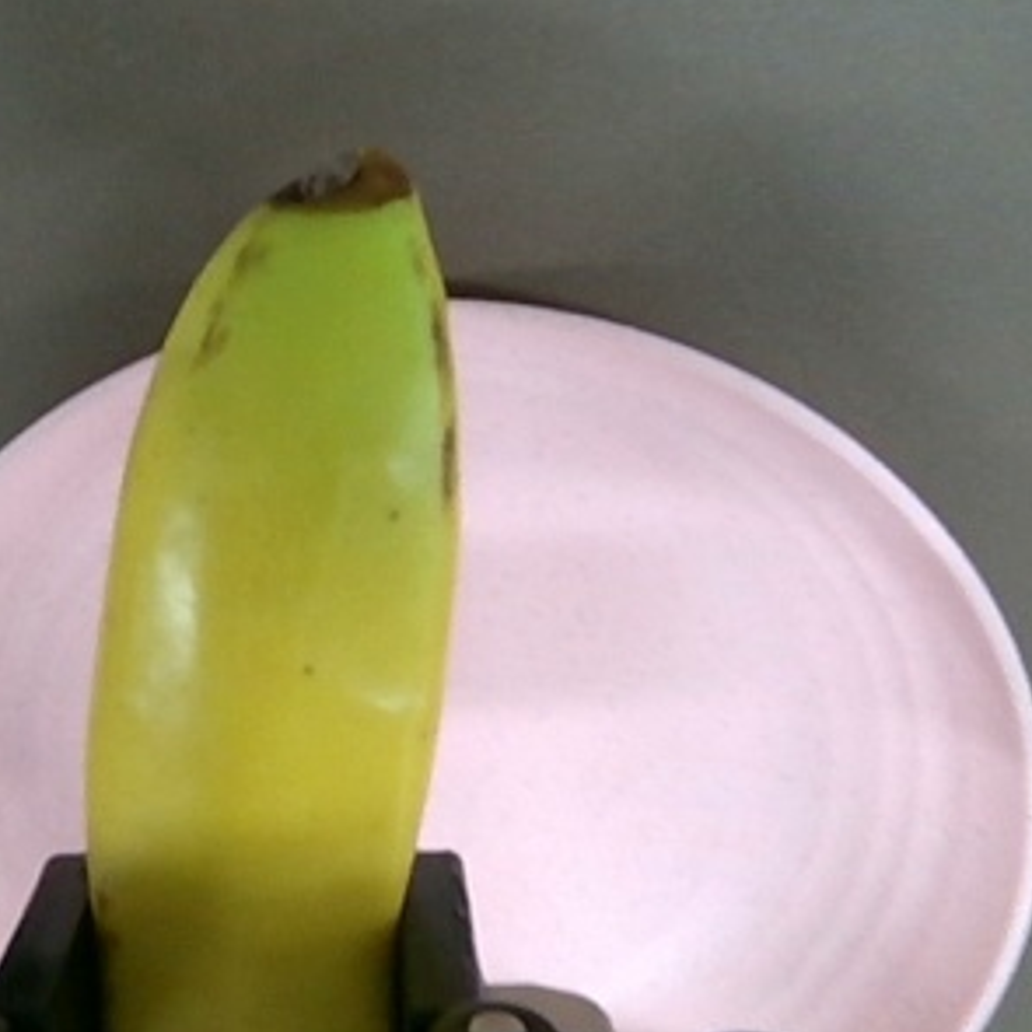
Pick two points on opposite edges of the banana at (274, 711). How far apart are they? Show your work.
Actual size ≈ 3.3 cm
Endpoints: (96, 694), (434, 727)
Size in pixels = √((434 - 96)² + (727 - 694)²) = 340 px
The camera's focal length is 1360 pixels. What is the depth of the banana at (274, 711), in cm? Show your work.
Depth = focal length · actual size / size in pixels = 1360 · 3.3 / 340 = 13.2 cm
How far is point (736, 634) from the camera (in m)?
0.228
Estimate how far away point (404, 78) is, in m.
0.203
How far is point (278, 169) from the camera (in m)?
0.210
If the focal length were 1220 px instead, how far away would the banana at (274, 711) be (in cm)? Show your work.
Depth = focal length · actual size / size in pixels = 1220 · 3.3 / 340 = 11.8 cm
